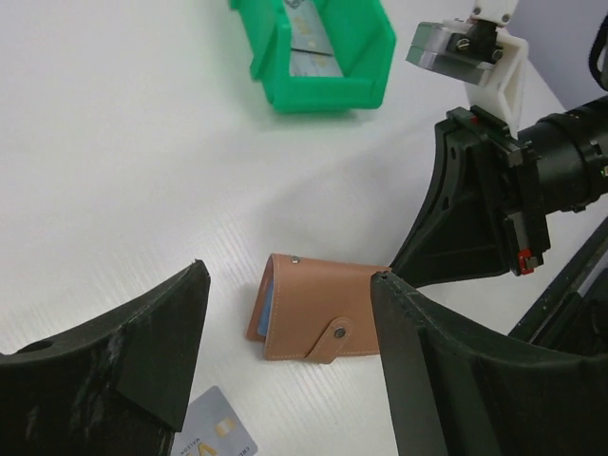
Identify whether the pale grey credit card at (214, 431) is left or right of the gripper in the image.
Left.
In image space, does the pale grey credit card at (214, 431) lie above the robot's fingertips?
No.
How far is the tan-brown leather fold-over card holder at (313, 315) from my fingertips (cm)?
Roughly 11.6 cm.
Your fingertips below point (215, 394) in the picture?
No.
